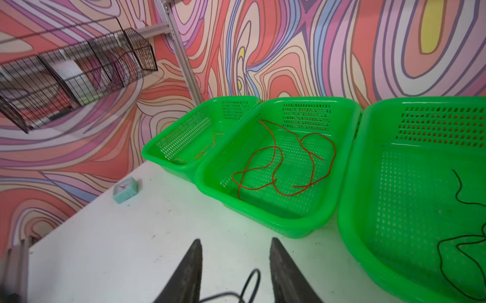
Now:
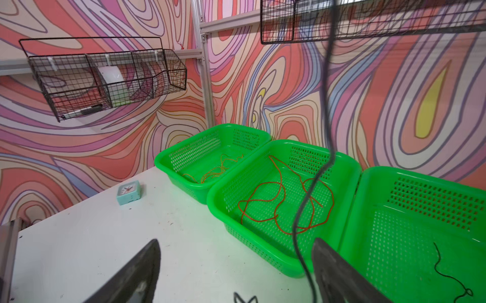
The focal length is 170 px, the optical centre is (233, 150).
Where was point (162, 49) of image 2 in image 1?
[123, 30]
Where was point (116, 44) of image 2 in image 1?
[69, 35]
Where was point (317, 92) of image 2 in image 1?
[299, 34]
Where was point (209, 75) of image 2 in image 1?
[184, 49]
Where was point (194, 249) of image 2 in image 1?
[194, 231]
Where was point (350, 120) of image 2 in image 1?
[342, 56]
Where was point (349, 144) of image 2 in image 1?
[345, 84]
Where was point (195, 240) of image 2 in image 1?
[194, 222]
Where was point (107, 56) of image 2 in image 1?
[62, 52]
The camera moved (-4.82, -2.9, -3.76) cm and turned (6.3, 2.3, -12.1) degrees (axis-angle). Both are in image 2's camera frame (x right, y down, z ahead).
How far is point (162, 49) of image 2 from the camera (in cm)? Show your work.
Same point in image 1: (123, 30)
Lens distortion: small, but non-square pixels can throw off triangulation
Estimated depth ≈ 62.2 cm
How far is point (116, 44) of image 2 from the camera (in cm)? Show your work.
Same point in image 1: (69, 35)
Lens distortion: small, but non-square pixels can throw off triangulation
Estimated depth ≈ 55.1 cm
